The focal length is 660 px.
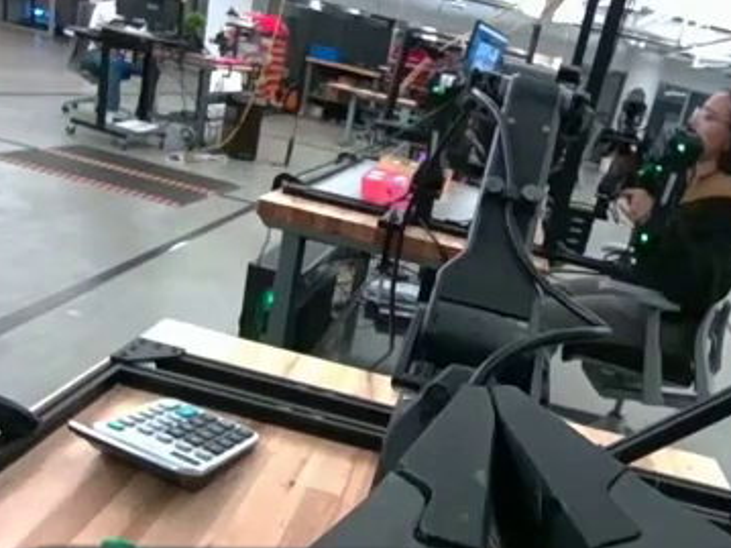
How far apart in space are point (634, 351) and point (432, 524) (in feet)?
5.905

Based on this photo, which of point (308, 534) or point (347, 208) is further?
point (347, 208)

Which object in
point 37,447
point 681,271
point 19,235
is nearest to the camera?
point 37,447

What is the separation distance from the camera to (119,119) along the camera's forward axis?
5.759 meters

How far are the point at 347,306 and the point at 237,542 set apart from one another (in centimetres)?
214.4

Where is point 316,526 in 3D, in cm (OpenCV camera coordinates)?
(-4.3, 22.6, 58.6)

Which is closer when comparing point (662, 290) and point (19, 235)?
point (662, 290)

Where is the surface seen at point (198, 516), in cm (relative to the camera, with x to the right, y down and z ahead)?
(-14.3, 21.0, 57.9)

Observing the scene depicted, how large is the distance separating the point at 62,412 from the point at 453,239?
4.017ft

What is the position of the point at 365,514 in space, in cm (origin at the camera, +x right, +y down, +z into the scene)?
(0.0, 2.4, 6.5)

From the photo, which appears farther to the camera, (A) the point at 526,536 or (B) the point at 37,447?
(B) the point at 37,447

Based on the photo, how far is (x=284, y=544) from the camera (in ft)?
1.839

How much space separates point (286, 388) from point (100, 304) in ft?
8.336

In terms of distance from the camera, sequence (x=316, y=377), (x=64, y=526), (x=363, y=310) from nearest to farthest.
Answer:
(x=64, y=526), (x=316, y=377), (x=363, y=310)

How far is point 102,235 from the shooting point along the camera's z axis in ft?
12.956

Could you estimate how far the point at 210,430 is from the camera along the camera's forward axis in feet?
2.225

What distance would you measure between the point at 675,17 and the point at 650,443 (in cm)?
486.3

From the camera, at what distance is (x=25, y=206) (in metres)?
4.163

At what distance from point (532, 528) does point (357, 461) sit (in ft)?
2.110

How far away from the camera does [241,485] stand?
24.69 inches

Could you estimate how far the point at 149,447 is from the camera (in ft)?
1.993

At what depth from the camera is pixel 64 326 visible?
2.837m

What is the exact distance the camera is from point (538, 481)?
72 mm
